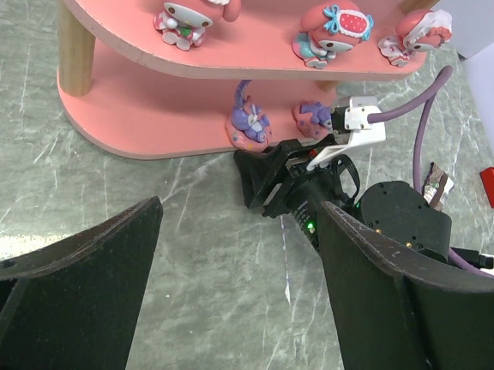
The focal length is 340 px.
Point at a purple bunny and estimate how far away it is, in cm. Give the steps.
Pixel: (247, 119)
Edge pixels: (236, 90), (259, 142)
Size in the image = √((259 - 236)² + (142 - 90)²) = 57 px
Actual size ≈ 6.8 cm
Depth = focal length · actual size / size in the image = 340 · 6.8 / 57 = 40.6 cm
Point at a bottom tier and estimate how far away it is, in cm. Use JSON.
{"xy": [144, 113], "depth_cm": 38.1}
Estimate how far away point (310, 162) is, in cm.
31.5
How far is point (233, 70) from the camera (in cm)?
24.6
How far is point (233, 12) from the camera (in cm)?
21.0
